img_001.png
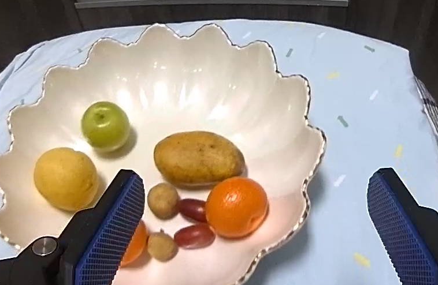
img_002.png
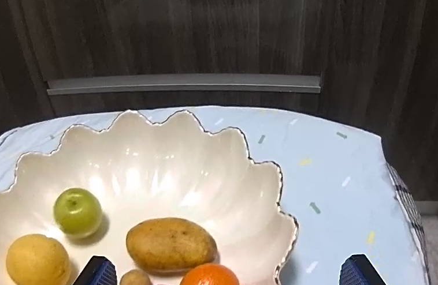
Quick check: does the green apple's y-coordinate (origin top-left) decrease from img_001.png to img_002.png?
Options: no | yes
no
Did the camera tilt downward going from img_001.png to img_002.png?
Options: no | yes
no
